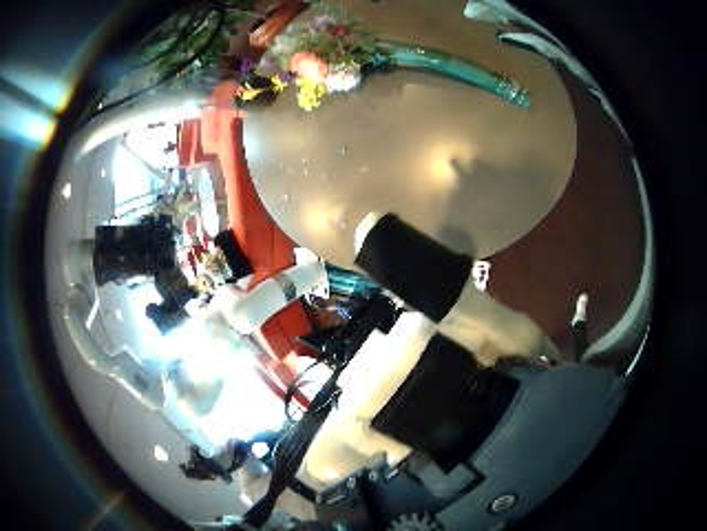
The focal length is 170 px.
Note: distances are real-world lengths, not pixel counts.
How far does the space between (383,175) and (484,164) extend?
6.90 inches

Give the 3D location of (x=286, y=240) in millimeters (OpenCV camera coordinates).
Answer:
(-476, -164, 1237)

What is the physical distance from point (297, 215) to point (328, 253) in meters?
0.139

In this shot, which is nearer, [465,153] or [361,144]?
[465,153]

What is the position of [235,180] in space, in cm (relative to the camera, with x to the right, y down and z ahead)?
(-66.1, -47.5, 80.2)

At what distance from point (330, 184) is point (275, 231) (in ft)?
2.955

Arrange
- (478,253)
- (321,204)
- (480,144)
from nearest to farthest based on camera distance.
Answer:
(480,144), (478,253), (321,204)

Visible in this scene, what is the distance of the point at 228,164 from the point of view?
787 mm

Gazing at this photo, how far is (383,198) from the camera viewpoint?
30.1 cm

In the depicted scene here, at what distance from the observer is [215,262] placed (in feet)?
3.462

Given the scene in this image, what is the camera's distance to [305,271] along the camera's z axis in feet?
1.725

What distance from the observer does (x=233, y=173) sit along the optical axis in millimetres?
791

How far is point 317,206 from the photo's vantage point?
395mm

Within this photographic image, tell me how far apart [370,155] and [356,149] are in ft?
0.108

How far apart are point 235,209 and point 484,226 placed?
1180 mm

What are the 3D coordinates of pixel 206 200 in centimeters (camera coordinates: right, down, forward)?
(-180.4, -78.0, 164.6)

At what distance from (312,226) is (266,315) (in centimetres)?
26.2

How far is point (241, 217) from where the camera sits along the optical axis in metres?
0.890

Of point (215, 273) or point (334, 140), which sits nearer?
point (334, 140)

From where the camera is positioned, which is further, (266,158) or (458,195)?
(266,158)

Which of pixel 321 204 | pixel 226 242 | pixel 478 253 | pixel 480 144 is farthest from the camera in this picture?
pixel 226 242

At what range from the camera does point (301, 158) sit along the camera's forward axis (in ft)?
1.199

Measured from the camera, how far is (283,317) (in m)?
1.695
